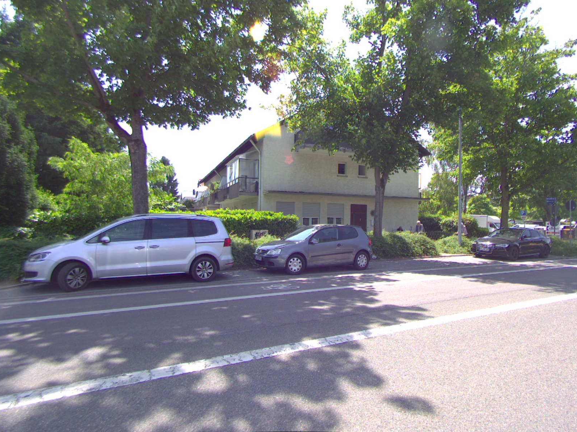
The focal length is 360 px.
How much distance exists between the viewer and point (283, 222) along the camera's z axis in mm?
17740

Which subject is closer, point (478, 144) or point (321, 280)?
point (321, 280)

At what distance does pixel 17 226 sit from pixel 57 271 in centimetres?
665

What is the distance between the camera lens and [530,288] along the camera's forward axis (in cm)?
764

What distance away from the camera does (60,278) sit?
7824 millimetres

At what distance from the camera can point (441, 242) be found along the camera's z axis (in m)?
18.9

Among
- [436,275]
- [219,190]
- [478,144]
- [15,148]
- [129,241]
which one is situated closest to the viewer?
[129,241]

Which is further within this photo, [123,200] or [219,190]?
[219,190]

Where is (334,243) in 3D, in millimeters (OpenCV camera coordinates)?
(1494, 854, 11388)

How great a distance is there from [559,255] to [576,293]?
12.3 metres

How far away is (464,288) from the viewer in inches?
304

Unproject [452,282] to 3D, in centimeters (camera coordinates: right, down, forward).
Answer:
(403, 157, 858)

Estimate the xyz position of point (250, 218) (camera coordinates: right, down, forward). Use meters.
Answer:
(-1.81, 0.13, 17.22)

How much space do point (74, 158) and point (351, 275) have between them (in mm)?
12249

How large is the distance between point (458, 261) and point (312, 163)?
11.7 meters

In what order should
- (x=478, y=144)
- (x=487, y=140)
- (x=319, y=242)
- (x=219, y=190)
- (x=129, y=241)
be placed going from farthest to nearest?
(x=219, y=190) → (x=487, y=140) → (x=478, y=144) → (x=319, y=242) → (x=129, y=241)

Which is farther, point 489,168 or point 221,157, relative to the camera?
point 221,157

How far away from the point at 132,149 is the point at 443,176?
2570 cm

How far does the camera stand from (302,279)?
9.33 meters

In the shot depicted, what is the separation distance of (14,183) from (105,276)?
25.2ft

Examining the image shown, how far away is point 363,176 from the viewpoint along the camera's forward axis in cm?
2478

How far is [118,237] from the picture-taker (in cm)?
830

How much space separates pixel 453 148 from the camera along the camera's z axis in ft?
68.8
